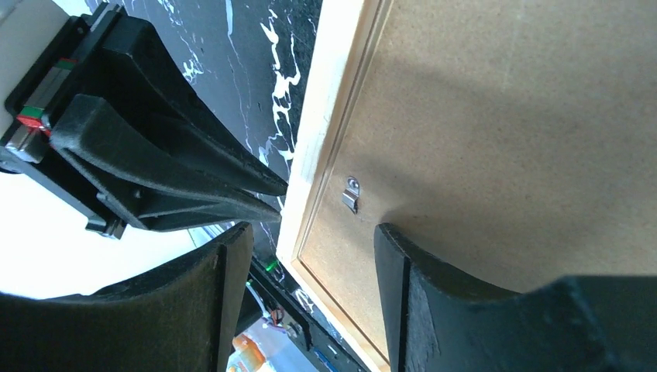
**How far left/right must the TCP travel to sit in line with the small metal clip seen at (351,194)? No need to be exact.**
Right by 2 cm.

